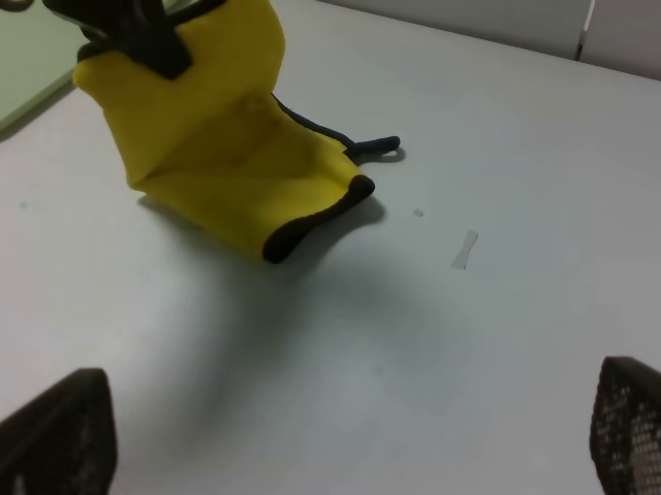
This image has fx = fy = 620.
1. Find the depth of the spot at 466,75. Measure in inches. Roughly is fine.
About 25 in.
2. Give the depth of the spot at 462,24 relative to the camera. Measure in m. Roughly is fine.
About 0.67 m.
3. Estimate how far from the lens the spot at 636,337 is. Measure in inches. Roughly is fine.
About 17 in.
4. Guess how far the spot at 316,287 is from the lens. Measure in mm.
About 461 mm.
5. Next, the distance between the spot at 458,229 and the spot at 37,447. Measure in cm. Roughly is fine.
About 43 cm.
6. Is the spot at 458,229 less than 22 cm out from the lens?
No.
